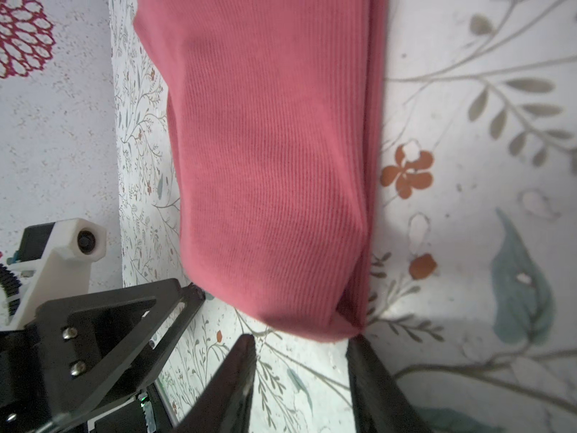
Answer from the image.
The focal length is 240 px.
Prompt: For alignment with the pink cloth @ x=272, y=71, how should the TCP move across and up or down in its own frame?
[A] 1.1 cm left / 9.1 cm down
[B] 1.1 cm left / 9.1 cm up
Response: B

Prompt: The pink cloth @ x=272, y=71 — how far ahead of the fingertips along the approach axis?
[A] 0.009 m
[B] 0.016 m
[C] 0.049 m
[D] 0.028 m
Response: C

